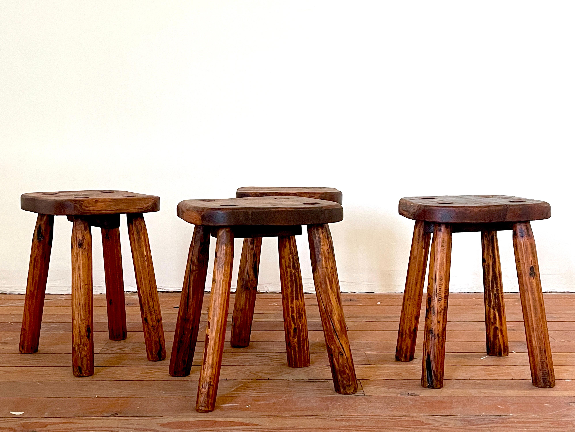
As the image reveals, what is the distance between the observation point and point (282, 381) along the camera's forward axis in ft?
4.76

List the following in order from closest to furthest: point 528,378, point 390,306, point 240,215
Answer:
1. point 240,215
2. point 528,378
3. point 390,306

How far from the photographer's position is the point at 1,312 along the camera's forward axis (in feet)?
7.11

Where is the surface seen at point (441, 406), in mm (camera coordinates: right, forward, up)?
(346, 1287, -429)

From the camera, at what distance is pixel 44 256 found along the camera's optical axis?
65.3 inches

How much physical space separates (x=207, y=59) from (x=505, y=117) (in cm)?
131

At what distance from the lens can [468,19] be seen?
2.45 metres

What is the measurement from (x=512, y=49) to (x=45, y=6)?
201 centimetres

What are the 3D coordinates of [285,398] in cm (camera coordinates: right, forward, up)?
(0, 134, -43)

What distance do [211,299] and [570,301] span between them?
1.69 metres

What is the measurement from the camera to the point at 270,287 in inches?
101

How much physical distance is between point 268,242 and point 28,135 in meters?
1.14

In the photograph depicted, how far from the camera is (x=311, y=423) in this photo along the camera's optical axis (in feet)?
3.96

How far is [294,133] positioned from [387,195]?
0.49 meters

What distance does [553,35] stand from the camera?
244 cm

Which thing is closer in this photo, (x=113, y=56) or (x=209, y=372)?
(x=209, y=372)

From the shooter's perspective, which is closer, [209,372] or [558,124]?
[209,372]

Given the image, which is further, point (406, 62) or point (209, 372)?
point (406, 62)

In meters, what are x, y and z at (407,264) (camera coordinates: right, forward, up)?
(0.46, 2.19, -0.19)

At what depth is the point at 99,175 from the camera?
98.6 inches

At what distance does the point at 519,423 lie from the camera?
120 centimetres

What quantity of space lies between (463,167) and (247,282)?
4.01 feet

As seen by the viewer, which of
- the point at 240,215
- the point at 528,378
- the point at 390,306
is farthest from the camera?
the point at 390,306
